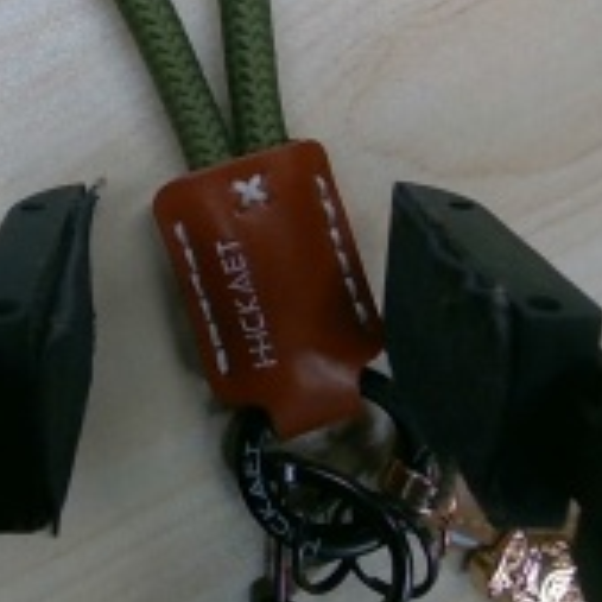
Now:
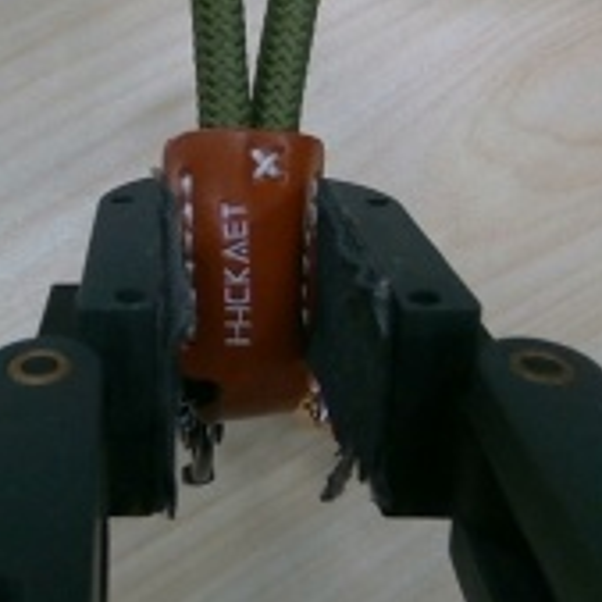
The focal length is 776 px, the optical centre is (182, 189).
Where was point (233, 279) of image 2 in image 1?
moved
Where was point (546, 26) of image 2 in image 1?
out of view
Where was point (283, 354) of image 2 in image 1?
on the gripper
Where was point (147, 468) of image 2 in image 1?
on the gripper
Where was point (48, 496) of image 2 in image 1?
on the gripper
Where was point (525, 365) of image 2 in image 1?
on the gripper
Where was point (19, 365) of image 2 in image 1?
on the gripper
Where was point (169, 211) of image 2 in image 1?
on the gripper
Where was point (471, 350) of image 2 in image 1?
on the gripper
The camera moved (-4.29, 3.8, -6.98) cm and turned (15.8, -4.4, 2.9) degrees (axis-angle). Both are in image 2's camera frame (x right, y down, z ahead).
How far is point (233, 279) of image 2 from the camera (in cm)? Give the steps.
Same point in image 1: it moved, so can't triangulate
Depth by eye ≈ 8.9 cm
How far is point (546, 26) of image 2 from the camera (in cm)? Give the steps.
Same point in image 1: out of view, so can't triangulate
Depth by eye ≈ 19.2 cm
